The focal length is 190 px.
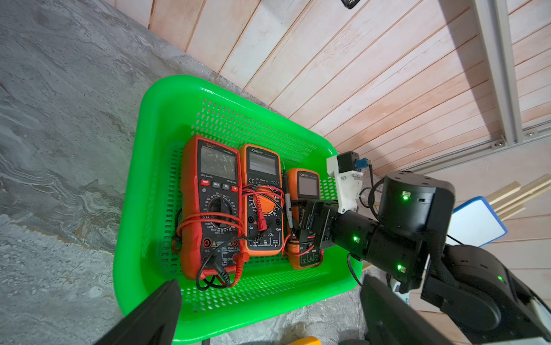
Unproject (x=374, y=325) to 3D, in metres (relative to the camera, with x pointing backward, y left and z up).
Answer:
(-0.084, -0.045, -0.060)

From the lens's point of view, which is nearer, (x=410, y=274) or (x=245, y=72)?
(x=410, y=274)

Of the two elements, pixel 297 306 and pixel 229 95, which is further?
pixel 229 95

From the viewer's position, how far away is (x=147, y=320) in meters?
0.07

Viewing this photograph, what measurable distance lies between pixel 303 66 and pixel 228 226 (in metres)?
0.34

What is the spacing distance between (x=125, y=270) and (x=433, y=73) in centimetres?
61.8

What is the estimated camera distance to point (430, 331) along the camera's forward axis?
2.40 inches

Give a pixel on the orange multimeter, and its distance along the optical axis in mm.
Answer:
[308, 185], 373 mm

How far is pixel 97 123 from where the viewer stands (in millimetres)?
246

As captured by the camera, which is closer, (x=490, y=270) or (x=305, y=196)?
(x=490, y=270)

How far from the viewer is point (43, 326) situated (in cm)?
17.3

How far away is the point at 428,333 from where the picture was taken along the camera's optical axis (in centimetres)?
6.0

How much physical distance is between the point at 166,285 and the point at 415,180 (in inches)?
9.45

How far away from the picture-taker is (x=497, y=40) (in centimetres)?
32.2

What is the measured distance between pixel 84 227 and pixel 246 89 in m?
0.37

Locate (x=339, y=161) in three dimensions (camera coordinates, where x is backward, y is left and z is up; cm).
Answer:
(-29.5, -10.5, 2.1)

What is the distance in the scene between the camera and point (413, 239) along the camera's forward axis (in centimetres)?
21.0

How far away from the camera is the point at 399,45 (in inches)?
14.86
